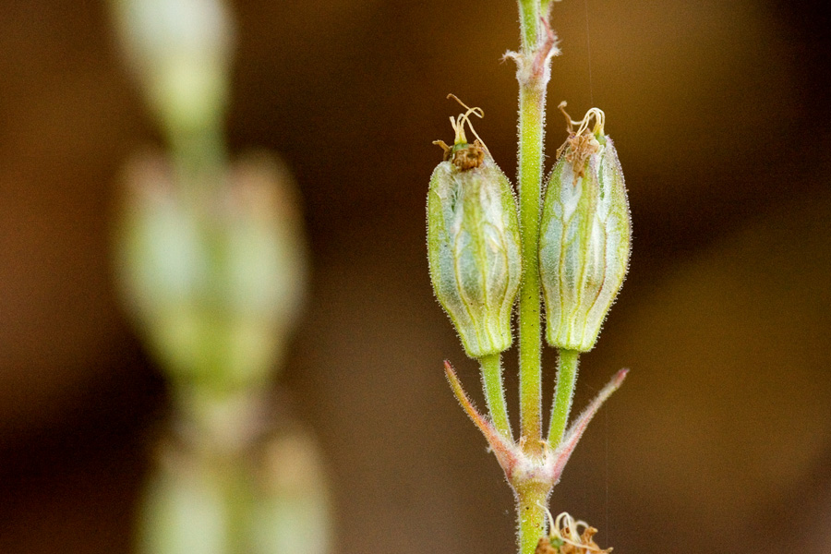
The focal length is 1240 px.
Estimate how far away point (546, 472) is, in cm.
6.8
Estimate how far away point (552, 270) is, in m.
0.068
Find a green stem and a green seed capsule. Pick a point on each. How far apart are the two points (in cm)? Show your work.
Green stem: at (530, 262), depth ≈ 7.0 cm
Green seed capsule: at (474, 243), depth ≈ 6.7 cm
Gap in the image plane ≈ 0.3 cm
Depth gap = 7.0 - 6.7 = 0.3 cm
Total distance = √(gap in the image plane² + depth gap²) = √(0.3² + 0.3²) = 0.4 cm
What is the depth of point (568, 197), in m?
0.068
